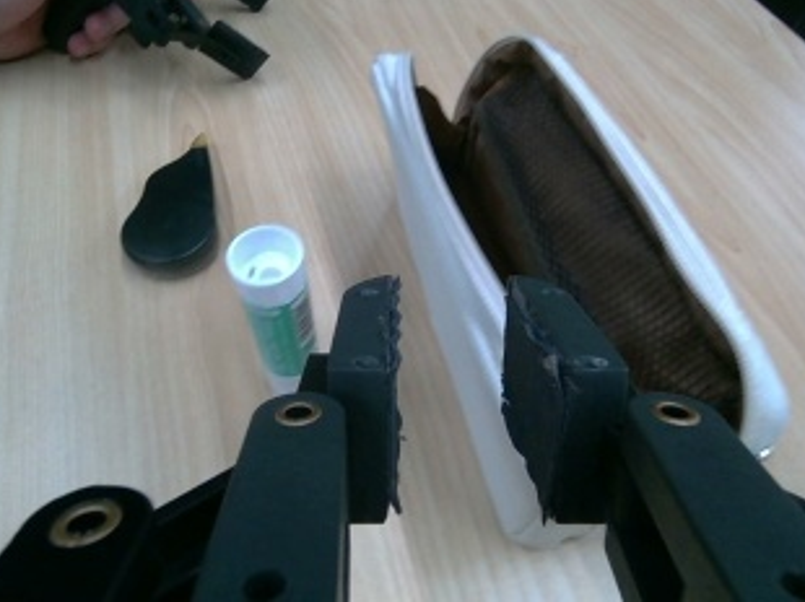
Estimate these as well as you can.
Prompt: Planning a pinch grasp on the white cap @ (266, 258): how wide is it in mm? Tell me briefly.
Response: Probably around 26 mm.

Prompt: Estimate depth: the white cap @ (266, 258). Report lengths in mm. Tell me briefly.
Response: Depth: 190 mm.

